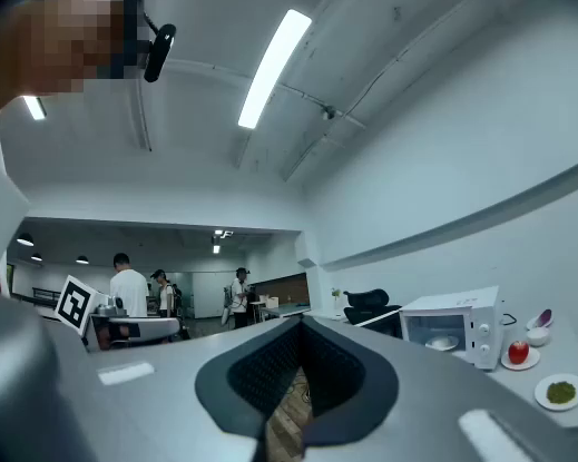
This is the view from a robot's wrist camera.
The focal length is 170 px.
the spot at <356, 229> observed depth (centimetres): 210.5
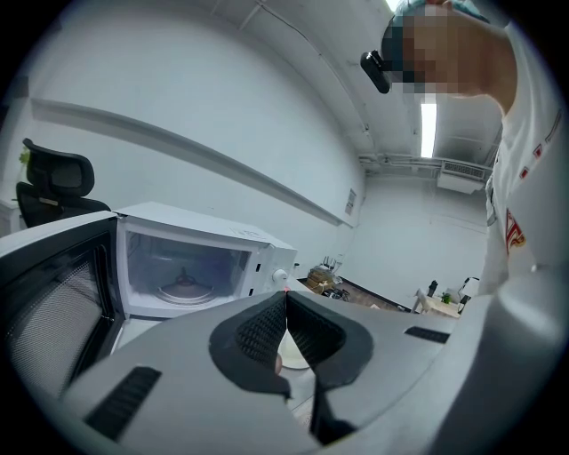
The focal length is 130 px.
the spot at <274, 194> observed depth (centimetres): 165.9
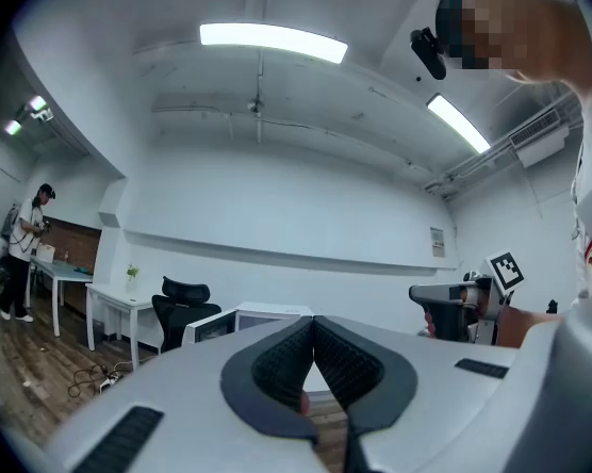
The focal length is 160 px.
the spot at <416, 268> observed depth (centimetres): 220.7
